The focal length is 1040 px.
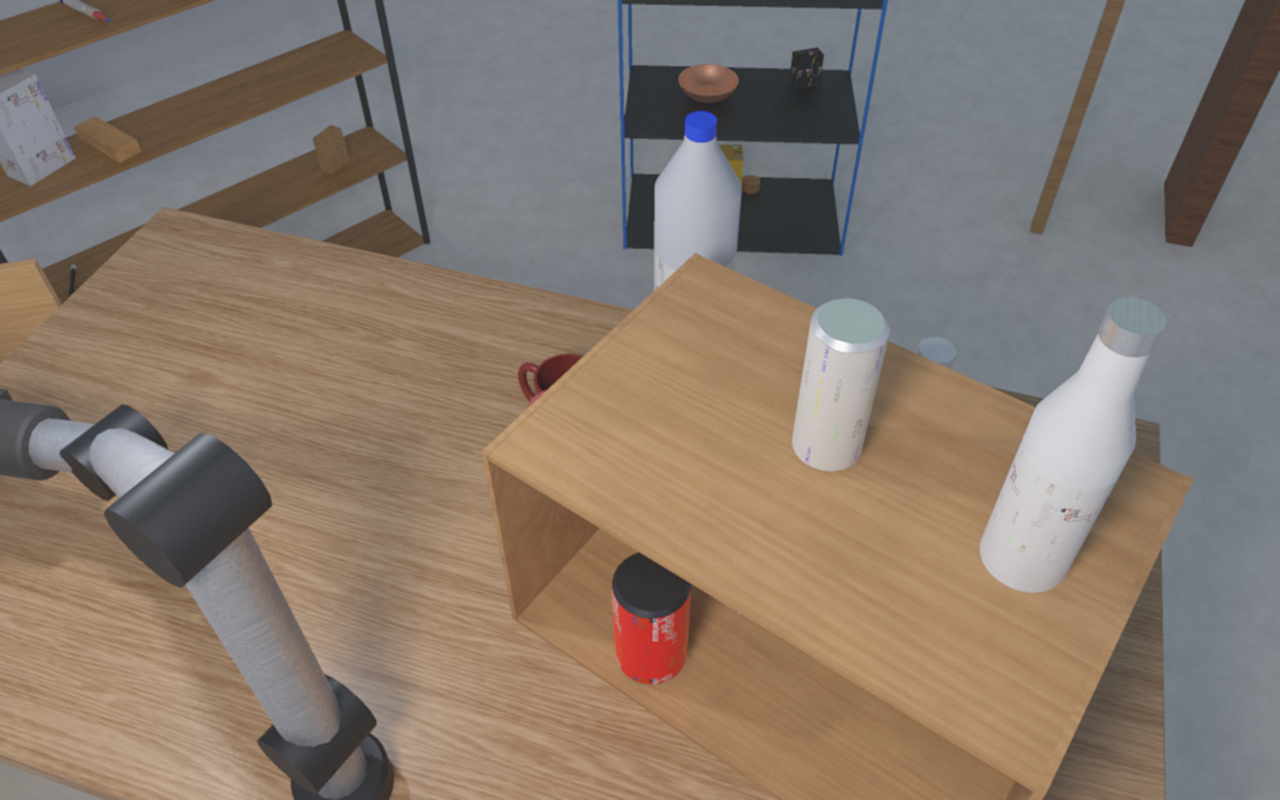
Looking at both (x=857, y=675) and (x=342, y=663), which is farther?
(x=342, y=663)

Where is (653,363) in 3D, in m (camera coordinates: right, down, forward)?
(0.011, -0.030, 0.863)

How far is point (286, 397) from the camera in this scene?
1177 mm

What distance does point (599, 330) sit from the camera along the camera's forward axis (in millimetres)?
1248

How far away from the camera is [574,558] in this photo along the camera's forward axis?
3.353 feet

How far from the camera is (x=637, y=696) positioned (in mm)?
923

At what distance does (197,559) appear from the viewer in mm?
570

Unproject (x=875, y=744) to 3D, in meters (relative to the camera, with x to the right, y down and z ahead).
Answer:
(0.203, 0.296, 0.892)

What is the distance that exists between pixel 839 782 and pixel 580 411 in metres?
0.381

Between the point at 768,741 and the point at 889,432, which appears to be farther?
the point at 768,741

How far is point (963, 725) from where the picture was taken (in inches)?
25.52

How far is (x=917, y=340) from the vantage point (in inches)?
90.15

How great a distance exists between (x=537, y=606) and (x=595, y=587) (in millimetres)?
58

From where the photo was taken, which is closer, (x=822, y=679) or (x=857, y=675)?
(x=857, y=675)

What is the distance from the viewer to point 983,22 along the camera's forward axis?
3.243 meters

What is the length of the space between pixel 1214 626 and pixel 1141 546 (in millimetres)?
1282

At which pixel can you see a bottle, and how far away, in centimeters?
[1071,455], 61.2 centimeters

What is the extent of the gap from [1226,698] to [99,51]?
10.326 ft
